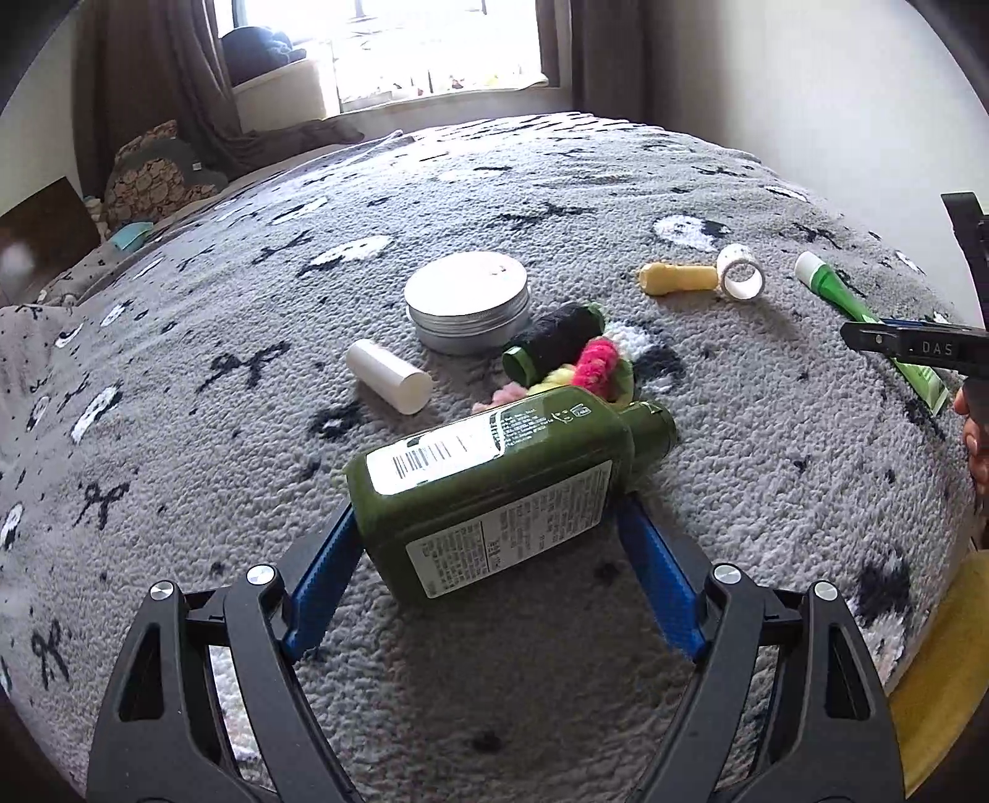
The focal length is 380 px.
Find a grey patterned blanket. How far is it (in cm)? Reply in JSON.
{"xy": [773, 469], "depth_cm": 12.9}
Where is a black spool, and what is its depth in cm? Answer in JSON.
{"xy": [554, 340], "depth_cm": 16.5}
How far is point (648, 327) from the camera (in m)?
0.201
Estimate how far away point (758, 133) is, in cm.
93.9
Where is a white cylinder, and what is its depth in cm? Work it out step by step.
Pixel: (390, 377)
Endpoints: (377, 394), (398, 357)
Size in pixels = √((398 - 377)² + (394 - 357)²) = 43 px
Physical size ≈ 1.9 cm
Distance from the camera = focal length × physical size / size in pixels = 380 × 1.9 / 43 = 16.8 cm
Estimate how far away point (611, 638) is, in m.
0.097
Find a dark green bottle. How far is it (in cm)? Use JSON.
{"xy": [495, 488], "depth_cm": 9.1}
